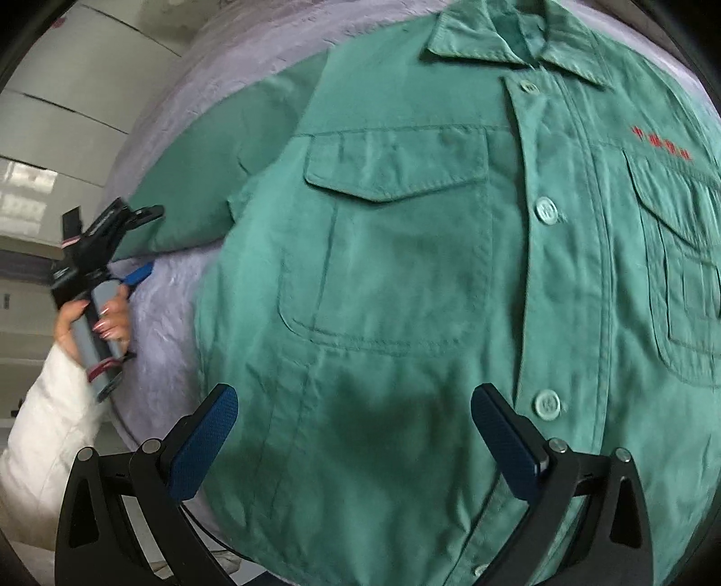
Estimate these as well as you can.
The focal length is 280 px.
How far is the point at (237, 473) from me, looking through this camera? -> 18.5 centimeters
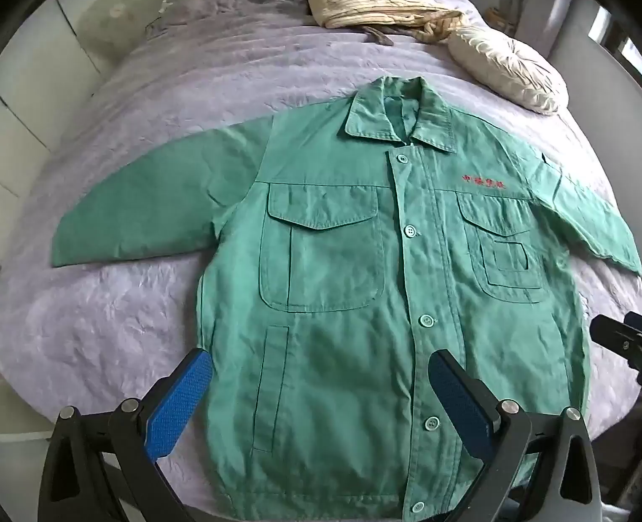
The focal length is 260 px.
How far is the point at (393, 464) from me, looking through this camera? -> 17.3 centimeters
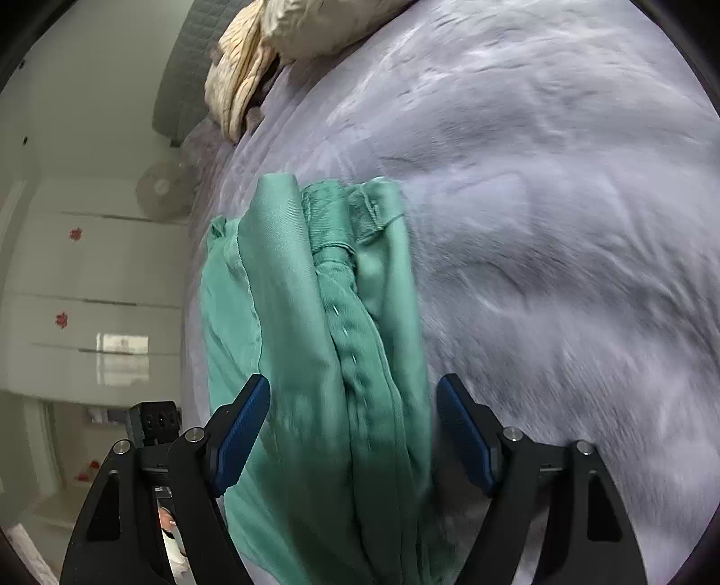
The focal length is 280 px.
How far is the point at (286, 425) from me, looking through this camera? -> 11.9 centimeters
